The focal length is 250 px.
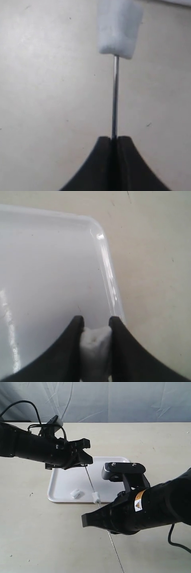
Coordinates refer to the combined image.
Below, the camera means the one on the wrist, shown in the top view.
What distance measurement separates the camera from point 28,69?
263 millimetres

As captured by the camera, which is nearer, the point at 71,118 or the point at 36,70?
the point at 71,118

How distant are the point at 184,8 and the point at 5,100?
0.20 meters

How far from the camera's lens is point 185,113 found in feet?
0.64

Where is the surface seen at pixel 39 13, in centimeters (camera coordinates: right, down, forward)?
(-5.7, -8.4, 26.3)

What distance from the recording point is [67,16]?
24.8cm

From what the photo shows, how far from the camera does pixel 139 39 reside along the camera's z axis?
21.5cm

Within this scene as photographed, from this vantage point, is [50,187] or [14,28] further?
[14,28]

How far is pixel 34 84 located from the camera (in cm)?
25.9

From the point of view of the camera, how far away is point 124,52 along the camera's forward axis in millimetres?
104

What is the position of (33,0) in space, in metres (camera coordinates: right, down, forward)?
(-0.064, -0.099, 0.268)

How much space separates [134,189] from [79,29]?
0.19 metres

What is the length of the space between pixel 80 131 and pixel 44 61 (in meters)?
0.08

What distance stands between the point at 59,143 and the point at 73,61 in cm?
7.8

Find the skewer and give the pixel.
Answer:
(115, 93)

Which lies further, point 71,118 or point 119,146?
point 71,118

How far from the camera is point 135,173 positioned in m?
0.08

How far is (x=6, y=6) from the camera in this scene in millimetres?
283
